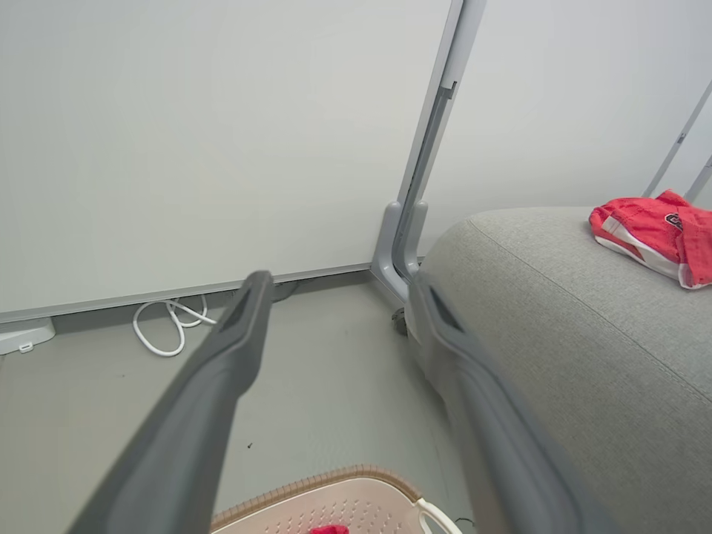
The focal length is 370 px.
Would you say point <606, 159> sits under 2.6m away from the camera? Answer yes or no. Yes
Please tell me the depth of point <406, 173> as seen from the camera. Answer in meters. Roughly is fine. Roughly 0.78m from the viewpoint.
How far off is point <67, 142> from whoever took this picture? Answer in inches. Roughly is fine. About 19in.
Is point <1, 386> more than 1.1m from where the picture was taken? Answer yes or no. No
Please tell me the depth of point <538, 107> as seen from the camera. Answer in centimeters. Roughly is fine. It's roughly 84cm from the lens.
